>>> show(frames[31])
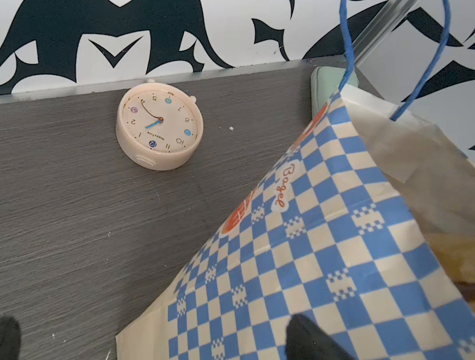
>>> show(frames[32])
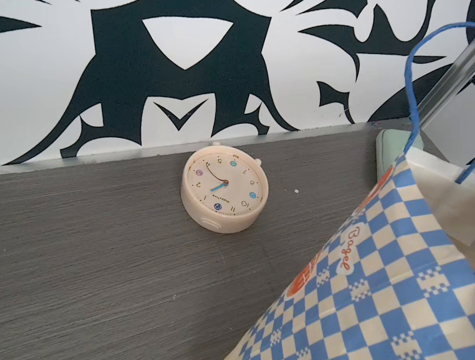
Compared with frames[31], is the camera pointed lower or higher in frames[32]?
higher
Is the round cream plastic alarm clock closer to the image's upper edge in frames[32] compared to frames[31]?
no
